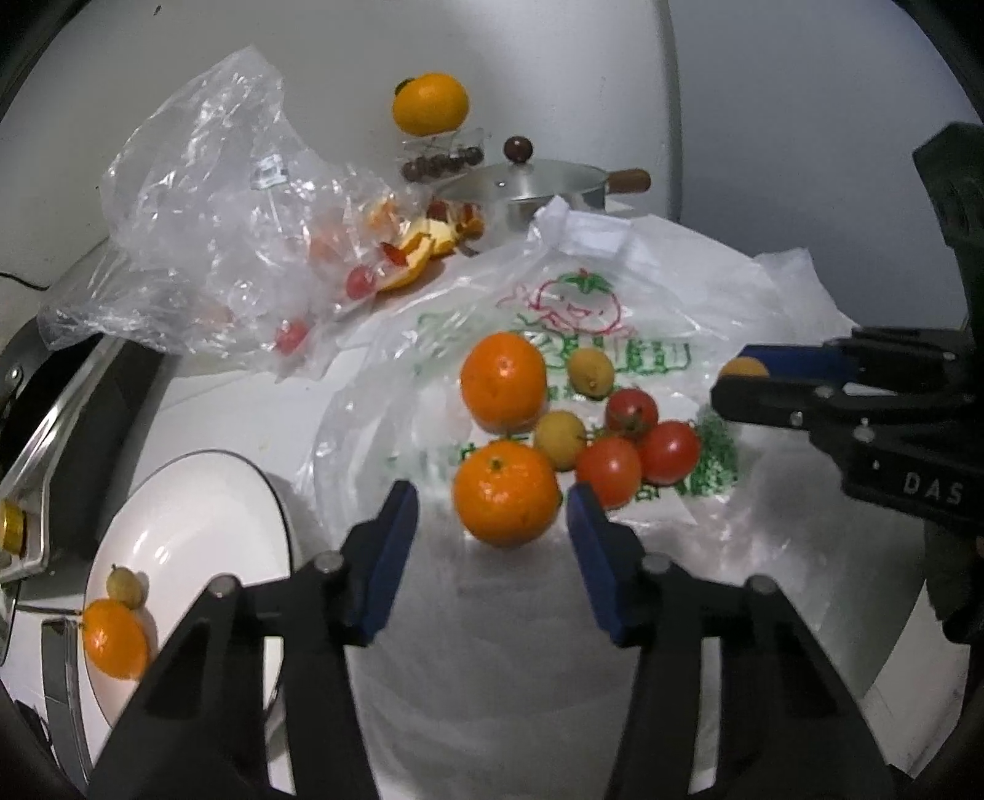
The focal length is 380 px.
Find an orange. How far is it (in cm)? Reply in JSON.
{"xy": [507, 493], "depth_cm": 12.8}
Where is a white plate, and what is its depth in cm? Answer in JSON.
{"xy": [206, 515], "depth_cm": 15.9}
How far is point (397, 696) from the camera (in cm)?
10.1
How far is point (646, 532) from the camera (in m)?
0.137
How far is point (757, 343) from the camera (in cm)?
18.0
